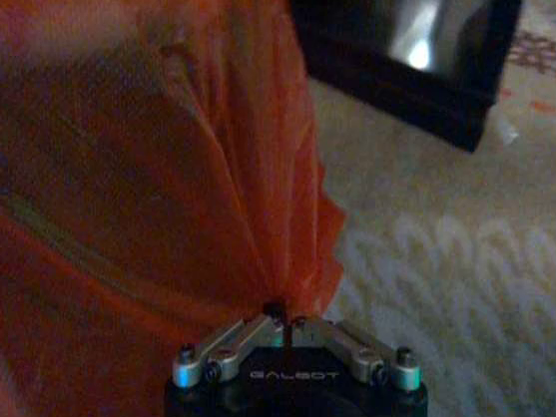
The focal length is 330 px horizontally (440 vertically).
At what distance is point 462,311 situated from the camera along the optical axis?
0.380 metres

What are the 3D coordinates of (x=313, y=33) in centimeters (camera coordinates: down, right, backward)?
(-25.4, 6.9, -62.3)

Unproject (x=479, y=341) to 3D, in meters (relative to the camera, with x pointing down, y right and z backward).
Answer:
(0.109, 0.219, -0.360)

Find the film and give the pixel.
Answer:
(278,249)

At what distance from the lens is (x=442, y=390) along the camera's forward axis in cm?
32.9

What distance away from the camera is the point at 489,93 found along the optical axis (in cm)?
51.0

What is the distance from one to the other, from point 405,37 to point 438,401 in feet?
1.473

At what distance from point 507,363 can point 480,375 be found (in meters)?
0.035

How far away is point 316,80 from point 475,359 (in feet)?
1.525

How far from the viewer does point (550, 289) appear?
0.404m

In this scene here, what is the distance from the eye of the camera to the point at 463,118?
0.540 meters

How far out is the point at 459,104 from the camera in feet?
1.760

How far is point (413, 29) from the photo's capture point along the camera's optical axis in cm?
56.9

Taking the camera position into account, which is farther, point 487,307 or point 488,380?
point 487,307

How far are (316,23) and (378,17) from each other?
0.371 ft

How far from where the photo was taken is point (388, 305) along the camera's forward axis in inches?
14.92
